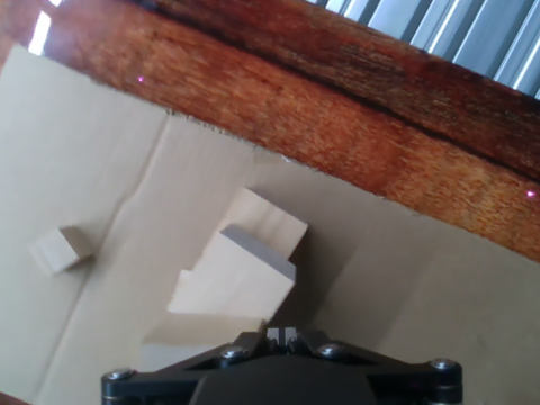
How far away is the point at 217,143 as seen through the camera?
0.45m

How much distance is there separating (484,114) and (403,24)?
10.6cm

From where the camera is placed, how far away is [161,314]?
451 mm

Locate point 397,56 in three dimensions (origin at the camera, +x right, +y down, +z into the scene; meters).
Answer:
(0.112, -0.127, 0.439)

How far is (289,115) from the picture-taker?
17.60 inches

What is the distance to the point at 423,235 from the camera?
438 mm

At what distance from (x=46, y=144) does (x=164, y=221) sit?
122 millimetres

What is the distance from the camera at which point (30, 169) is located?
0.45m

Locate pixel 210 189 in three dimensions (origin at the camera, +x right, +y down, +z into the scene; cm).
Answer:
(-5.2, -1.1, 44.6)

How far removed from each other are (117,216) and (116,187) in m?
0.03

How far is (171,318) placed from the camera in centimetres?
31.9

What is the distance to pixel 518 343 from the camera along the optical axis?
436 millimetres

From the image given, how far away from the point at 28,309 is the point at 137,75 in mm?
227

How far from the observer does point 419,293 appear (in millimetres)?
439

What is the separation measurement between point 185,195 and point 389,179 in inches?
7.10

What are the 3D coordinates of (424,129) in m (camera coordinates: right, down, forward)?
(0.136, -0.064, 0.440)

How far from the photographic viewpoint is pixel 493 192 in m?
0.44

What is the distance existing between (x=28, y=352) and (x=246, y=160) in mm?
257
